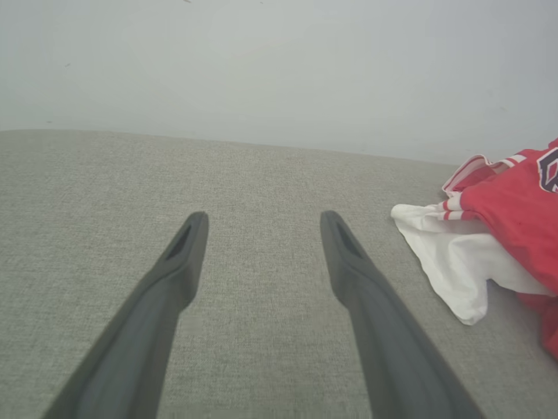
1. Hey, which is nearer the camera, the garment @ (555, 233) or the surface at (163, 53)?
The closer one is the garment @ (555, 233).
